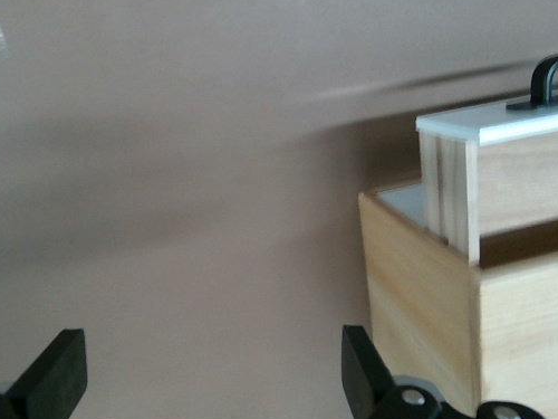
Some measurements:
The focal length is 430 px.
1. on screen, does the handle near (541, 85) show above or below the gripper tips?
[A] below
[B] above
B
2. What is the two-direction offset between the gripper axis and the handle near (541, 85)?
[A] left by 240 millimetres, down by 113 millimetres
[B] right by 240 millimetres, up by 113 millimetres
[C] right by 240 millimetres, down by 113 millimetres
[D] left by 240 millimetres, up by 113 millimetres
B
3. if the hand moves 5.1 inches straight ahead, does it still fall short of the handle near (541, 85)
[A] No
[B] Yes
B
